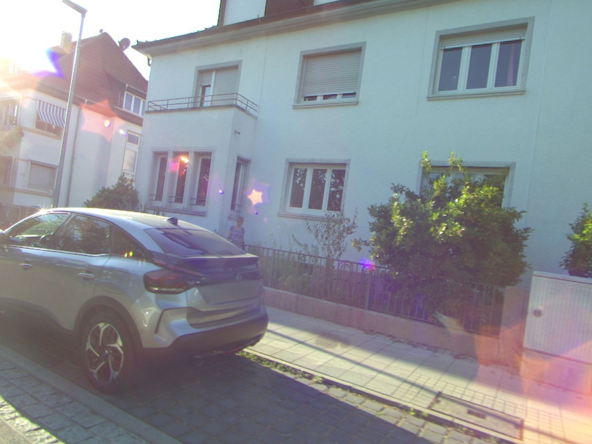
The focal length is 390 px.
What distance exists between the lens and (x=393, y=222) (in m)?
6.93

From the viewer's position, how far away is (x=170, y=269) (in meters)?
3.22

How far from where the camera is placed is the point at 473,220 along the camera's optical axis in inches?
244

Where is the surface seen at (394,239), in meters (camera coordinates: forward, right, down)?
(6.81, 1.70, 0.29)

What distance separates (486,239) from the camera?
6.00 meters

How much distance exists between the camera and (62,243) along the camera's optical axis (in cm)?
391

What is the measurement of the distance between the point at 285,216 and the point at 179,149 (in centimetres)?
403

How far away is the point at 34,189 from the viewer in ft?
67.6

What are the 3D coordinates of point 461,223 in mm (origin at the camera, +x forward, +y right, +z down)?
(6122, 2556, 19)

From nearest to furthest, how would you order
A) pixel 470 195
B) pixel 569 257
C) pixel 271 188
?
pixel 470 195 → pixel 569 257 → pixel 271 188

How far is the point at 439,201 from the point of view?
712cm

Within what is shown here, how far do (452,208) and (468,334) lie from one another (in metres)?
1.84

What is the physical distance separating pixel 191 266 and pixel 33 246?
2.02 metres

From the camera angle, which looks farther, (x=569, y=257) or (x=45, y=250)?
(x=569, y=257)

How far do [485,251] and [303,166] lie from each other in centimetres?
619

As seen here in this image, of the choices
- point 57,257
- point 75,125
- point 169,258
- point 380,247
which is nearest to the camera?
point 169,258

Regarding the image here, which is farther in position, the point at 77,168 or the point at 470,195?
the point at 77,168

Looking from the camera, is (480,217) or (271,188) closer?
(480,217)

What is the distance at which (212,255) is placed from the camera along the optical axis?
11.8ft

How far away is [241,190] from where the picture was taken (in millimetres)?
12123

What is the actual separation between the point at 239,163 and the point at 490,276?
318 inches

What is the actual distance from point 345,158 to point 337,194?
5544 millimetres

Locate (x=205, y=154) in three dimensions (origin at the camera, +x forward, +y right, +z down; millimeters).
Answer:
(11871, -2708, -1927)
